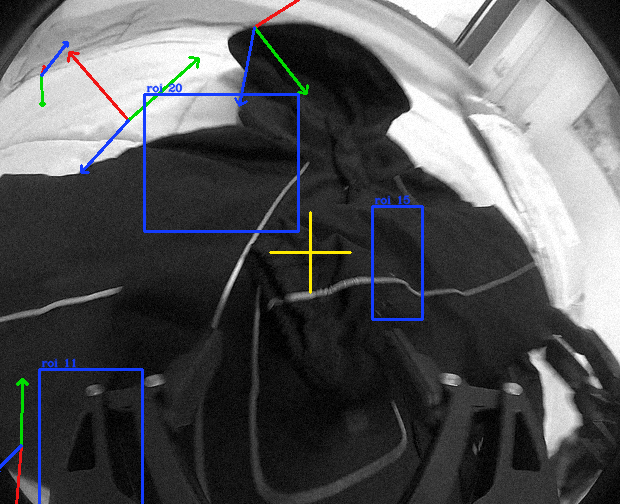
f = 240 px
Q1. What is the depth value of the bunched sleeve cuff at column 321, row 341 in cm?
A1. 12.1 centimeters

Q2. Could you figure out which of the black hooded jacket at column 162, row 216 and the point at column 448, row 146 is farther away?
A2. the point at column 448, row 146

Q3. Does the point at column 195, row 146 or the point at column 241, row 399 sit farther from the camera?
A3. the point at column 195, row 146

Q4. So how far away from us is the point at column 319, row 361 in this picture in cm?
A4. 11.9 centimeters

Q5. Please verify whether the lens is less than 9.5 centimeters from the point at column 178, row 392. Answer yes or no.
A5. yes

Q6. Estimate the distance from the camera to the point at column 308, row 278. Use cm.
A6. 13.5 centimeters

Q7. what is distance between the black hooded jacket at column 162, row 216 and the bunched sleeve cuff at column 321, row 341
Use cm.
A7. 12.2 centimeters

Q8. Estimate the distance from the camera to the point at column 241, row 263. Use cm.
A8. 13.9 centimeters

